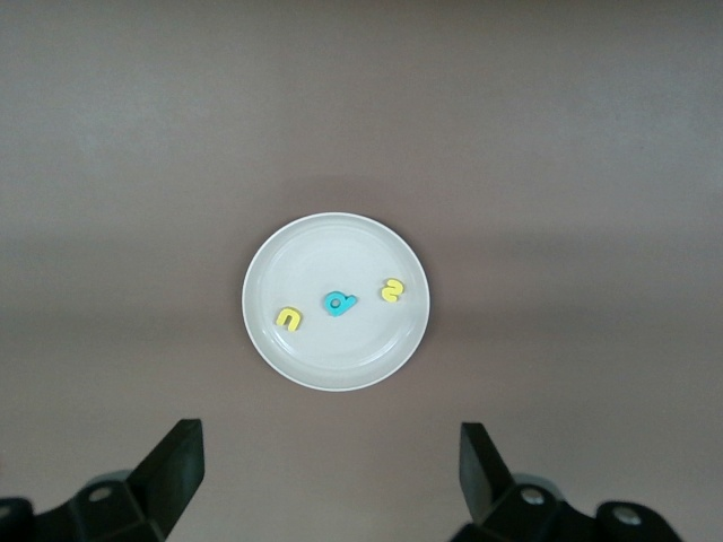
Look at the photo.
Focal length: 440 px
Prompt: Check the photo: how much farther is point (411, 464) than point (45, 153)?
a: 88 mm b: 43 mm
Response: a

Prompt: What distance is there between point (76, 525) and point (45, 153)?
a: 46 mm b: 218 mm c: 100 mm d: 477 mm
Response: d

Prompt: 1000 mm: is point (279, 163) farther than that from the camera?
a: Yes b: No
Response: b

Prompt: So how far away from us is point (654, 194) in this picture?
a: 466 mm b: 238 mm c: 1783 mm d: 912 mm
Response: a

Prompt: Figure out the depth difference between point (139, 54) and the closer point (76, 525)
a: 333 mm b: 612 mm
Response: a

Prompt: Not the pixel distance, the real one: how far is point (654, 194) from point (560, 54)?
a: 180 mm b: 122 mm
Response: a

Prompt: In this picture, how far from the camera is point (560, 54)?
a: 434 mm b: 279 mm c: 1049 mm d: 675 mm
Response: a

